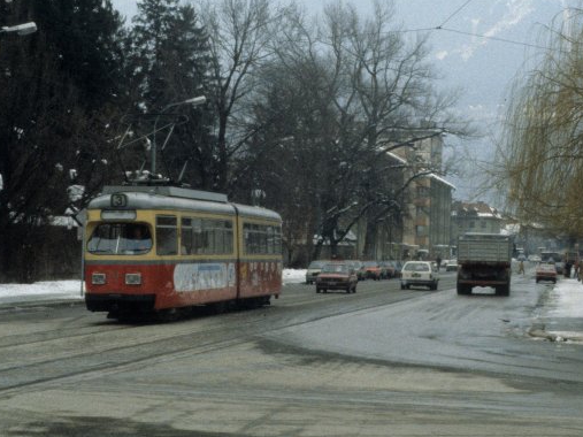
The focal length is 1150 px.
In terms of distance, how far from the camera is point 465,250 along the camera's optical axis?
53645 millimetres

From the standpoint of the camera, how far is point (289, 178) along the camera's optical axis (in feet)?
246

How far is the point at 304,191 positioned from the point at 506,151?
146 feet

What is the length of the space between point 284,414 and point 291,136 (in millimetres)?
59835

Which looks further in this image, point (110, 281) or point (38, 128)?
point (38, 128)

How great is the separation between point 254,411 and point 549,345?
41.2 feet

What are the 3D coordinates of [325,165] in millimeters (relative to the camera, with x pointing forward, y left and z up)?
(73785, -2213, 3434)

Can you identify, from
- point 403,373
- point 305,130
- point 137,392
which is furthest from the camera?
point 305,130

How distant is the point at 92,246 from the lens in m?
27.0

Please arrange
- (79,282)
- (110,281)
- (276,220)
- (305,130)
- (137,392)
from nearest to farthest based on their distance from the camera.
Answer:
1. (137,392)
2. (110,281)
3. (276,220)
4. (79,282)
5. (305,130)

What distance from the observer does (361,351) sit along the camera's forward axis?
20499mm

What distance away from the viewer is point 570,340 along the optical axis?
80.5ft

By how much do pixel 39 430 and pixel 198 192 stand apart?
2016cm

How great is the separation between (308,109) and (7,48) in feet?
99.0

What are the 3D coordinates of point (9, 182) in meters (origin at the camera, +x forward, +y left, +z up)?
(42.98, 10.55, 1.36)

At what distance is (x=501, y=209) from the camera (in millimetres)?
32008

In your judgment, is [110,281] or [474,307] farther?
[474,307]

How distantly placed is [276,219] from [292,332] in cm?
1276

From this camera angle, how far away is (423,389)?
14600 mm

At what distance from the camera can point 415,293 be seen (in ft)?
178

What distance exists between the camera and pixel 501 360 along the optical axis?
19327 millimetres

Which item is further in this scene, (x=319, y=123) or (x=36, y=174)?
(x=319, y=123)

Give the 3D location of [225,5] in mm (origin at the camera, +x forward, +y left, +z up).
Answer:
(67171, 3841, 12497)
